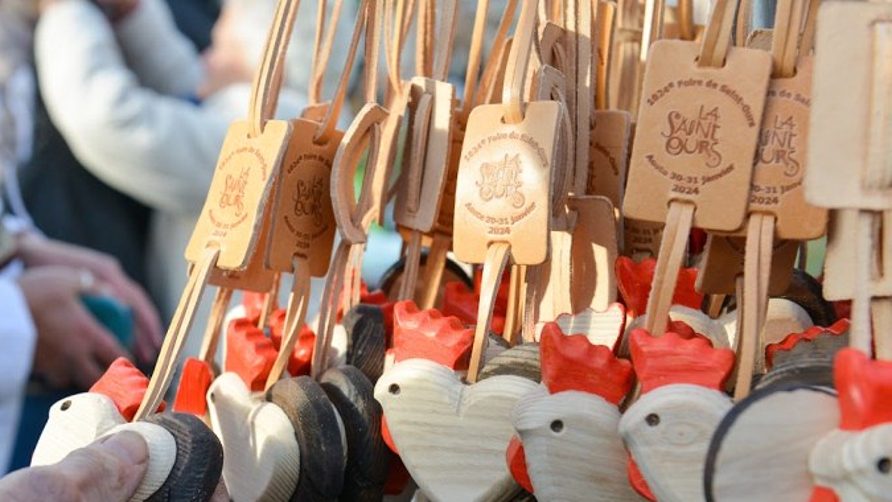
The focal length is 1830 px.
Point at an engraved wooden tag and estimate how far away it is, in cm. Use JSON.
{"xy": [697, 135], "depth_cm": 58.4}
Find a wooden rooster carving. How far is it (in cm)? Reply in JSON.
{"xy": [584, 453], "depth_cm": 56.7}
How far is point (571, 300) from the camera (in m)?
0.662
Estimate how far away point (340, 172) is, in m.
0.660
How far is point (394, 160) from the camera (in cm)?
69.3
